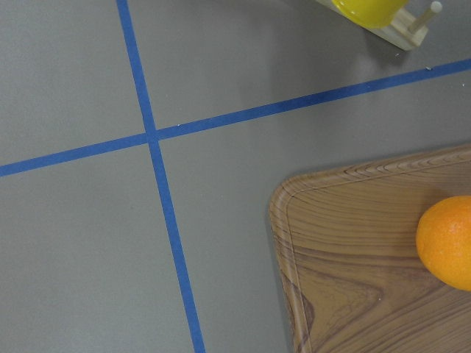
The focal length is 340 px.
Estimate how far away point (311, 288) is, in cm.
30.7
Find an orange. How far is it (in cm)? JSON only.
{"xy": [444, 229], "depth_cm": 26.2}
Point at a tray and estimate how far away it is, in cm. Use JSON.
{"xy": [362, 294], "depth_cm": 30.6}
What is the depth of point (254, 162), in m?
0.32
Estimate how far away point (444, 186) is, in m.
0.30
